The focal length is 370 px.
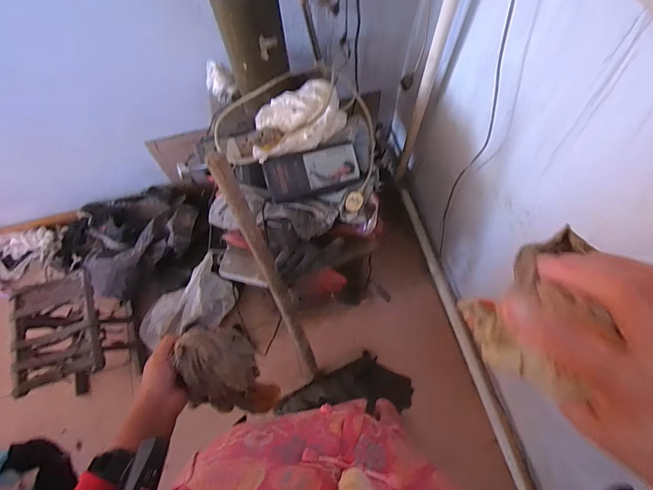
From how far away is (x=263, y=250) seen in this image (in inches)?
31.28

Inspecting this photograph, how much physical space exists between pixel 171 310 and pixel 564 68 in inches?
51.08

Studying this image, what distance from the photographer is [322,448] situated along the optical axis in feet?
1.043

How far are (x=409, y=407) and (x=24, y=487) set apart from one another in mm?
1338

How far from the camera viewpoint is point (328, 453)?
31.2 cm

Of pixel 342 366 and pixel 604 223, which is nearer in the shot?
pixel 604 223

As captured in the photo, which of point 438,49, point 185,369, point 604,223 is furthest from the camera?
point 438,49

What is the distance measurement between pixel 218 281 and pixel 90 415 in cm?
70.7

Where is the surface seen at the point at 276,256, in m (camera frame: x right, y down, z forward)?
(-0.124, 0.028, 0.922)

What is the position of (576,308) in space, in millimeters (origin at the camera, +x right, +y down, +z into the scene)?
(131, 33, 195)

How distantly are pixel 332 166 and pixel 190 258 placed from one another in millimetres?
816

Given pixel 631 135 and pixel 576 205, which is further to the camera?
pixel 576 205

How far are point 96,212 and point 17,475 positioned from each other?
0.938 m

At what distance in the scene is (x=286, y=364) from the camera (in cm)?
129.2

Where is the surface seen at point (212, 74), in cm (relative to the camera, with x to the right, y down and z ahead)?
(-30.6, -45.6, 100.0)

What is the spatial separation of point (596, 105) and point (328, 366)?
1.091 m

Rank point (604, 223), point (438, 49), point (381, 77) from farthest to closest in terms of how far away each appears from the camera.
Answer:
point (381, 77)
point (438, 49)
point (604, 223)

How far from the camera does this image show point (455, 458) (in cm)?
123.4

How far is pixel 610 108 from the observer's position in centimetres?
57.5

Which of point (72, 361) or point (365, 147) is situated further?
point (72, 361)

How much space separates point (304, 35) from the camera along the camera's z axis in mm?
1013

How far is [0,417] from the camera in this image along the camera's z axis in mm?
1363

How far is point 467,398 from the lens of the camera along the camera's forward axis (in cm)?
127.4
